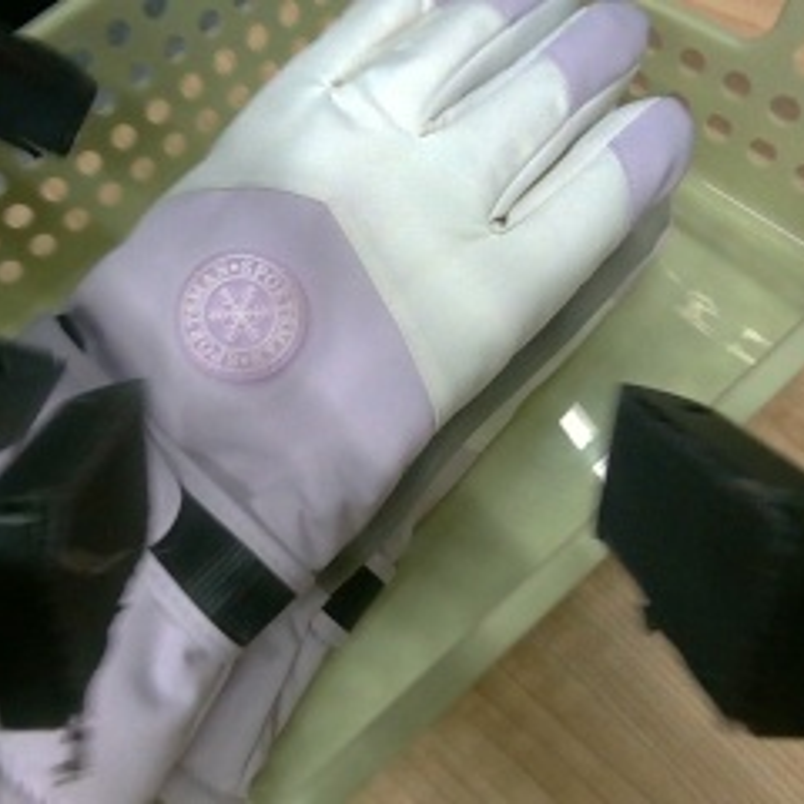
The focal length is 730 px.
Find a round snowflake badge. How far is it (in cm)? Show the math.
Location: (242, 299)
Opposite edges: (179, 318), (303, 318)
Span in pixels = 303 − 179 = 124 px
True span ≈ 2.8 cm
Depth = focal length × true span / span in pixels = 730 × 2.8 / 124 = 16.5 cm
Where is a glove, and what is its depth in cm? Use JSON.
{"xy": [417, 192], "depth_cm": 16.7}
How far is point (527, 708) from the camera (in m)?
0.18
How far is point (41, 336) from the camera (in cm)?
18.6
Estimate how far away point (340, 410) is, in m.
0.16
